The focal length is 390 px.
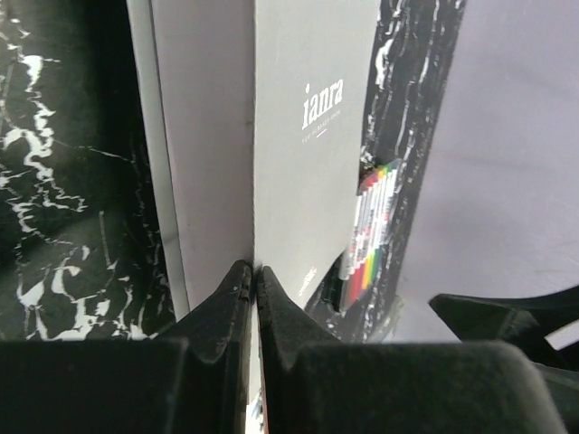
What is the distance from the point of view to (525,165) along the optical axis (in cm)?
54.6

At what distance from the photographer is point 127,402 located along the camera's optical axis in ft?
0.096

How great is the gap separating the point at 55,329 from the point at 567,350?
0.336 metres

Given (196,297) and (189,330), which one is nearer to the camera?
(189,330)

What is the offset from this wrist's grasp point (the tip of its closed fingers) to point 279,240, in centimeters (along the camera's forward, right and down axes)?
(1.6, 1.0, -1.0)

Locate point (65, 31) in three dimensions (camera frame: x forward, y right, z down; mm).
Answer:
(121, -73, -61)

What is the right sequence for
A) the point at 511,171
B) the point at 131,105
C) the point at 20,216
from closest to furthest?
the point at 20,216
the point at 131,105
the point at 511,171

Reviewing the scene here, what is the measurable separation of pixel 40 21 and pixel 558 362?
0.359 metres

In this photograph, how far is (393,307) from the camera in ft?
2.353

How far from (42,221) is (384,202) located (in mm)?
352

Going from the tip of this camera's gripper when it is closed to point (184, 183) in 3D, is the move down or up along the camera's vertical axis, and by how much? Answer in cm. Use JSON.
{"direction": "up", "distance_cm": 3.2}

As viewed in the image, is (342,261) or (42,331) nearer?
(42,331)

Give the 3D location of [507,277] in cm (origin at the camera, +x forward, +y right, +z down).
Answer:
(60.6, 32.5, 9.0)

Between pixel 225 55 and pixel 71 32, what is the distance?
5.4 cm

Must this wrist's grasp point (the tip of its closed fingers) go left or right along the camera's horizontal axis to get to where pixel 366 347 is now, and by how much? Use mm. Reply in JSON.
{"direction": "right", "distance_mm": 21}

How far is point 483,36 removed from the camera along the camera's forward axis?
0.523 metres

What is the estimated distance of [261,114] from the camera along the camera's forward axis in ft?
0.418

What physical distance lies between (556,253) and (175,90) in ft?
1.963

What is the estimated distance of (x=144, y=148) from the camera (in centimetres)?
16.2

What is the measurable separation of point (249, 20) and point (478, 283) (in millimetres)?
626

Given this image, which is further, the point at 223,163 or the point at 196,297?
the point at 196,297

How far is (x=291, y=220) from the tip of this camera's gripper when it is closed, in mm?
34

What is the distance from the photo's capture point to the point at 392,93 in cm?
38.1

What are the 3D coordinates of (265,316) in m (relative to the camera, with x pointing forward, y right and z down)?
(0.092, -0.006, 0.023)

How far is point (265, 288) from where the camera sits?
111 mm

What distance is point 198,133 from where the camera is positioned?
0.439 ft

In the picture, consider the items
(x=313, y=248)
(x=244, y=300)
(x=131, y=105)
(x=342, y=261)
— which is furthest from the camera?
(x=342, y=261)
